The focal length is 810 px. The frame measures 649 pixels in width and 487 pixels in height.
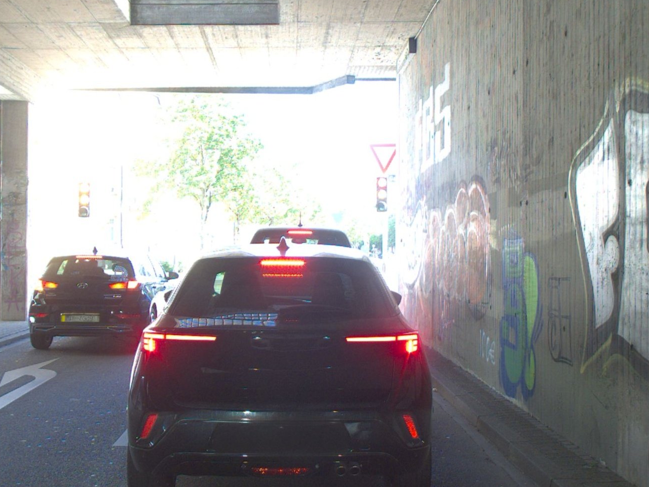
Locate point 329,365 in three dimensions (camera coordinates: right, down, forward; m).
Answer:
(0.03, 0.62, 4.28)

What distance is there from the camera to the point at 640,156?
5088 millimetres

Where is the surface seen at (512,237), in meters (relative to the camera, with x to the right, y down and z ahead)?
(1.84, -0.06, 7.92)

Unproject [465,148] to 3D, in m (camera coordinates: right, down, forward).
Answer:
(1.75, -1.12, 10.03)

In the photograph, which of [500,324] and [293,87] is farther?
[293,87]

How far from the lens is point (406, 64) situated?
1439cm

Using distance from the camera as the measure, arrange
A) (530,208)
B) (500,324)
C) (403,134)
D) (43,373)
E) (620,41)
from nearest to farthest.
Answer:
1. (620,41)
2. (530,208)
3. (500,324)
4. (43,373)
5. (403,134)

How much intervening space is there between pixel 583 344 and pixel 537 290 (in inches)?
44.7

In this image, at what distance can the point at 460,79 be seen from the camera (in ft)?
33.9

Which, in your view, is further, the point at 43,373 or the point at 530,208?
the point at 43,373

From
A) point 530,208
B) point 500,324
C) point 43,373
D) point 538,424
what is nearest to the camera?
point 538,424

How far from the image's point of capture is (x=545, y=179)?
22.7 feet

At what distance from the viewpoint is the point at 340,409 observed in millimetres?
4295

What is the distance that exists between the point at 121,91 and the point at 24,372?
9.03m

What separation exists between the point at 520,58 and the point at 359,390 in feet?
14.5

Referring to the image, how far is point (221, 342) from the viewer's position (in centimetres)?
428

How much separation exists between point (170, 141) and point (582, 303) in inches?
2199

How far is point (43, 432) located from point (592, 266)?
456cm

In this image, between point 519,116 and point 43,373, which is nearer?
point 519,116

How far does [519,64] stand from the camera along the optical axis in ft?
25.3

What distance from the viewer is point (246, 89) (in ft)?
57.6

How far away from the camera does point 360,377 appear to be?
440cm

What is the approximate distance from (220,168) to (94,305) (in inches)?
1917
